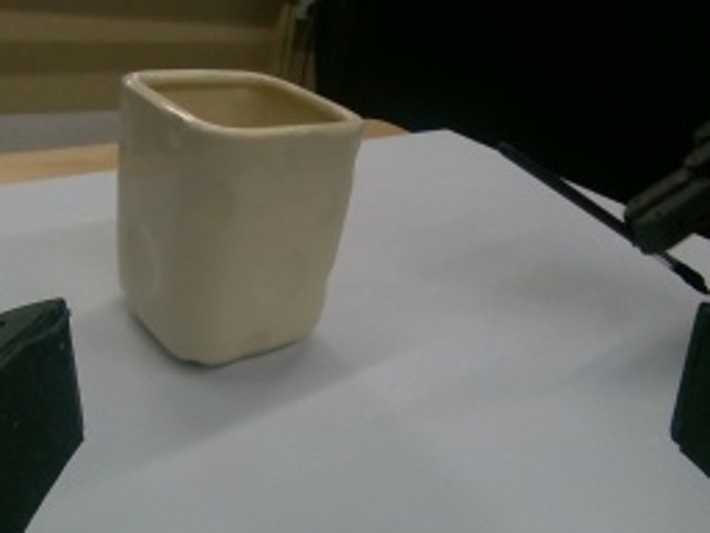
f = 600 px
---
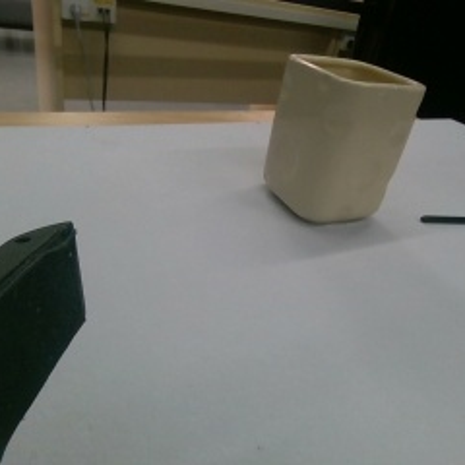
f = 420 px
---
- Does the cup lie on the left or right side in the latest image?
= right
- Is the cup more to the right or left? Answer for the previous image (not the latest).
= left
